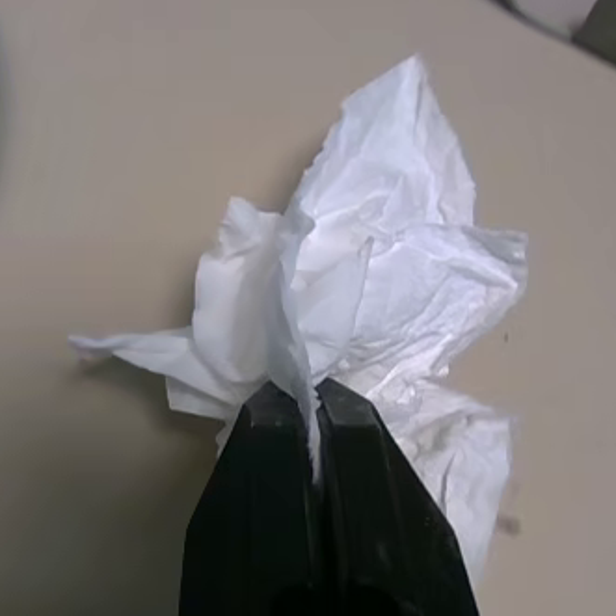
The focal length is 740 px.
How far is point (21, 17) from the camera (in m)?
0.190
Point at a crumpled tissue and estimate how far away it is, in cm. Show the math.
Position in the image: (380, 296)
Opposite edges: (242, 199), (499, 496)
Span in the image = √((499 − 242)² + (496 − 199)²) = 393 px
Real span ≈ 7.1 cm
Distance = focal length × real span ÷ span in the image = 740 × 7.1 ÷ 393 = 13.4 cm
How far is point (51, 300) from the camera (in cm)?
15.5
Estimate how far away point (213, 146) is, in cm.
17.5
